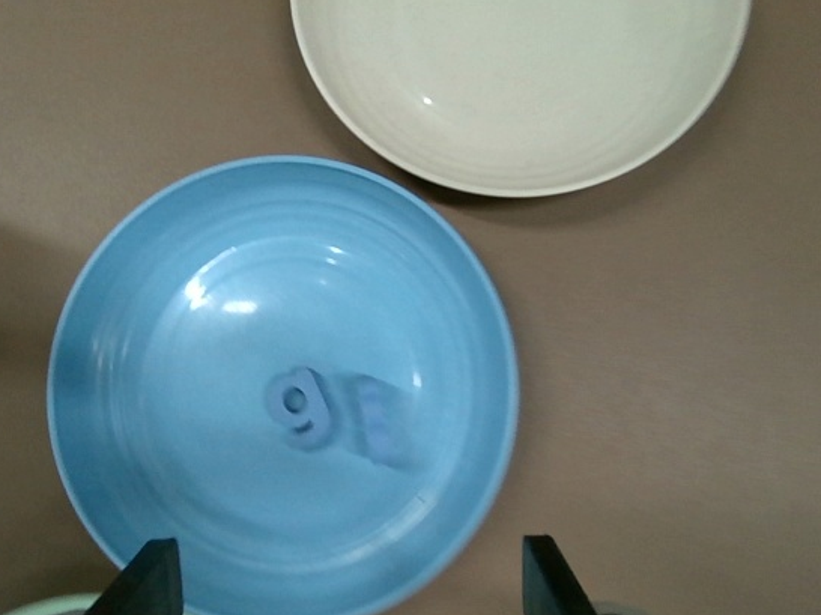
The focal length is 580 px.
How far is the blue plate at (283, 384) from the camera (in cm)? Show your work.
True span ≈ 19.7 cm
Edge pixels: (86, 266), (482, 517)
Span in pixels = √((482 - 86)² + (517 - 266)²) = 469 px
Distance from the camera = focal length · true span / span in pixels = 580 · 19.7 / 469 = 24.4 cm
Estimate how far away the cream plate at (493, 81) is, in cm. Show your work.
True span ≈ 17.2 cm
Edge pixels: (316, 83), (722, 83)
Span in pixels = 722 - 316 = 406 px
Distance from the camera = focal length · true span / span in pixels = 580 · 17.2 / 406 = 24.6 cm
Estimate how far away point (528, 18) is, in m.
0.27
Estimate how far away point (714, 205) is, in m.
0.27
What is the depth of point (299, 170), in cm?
25.1
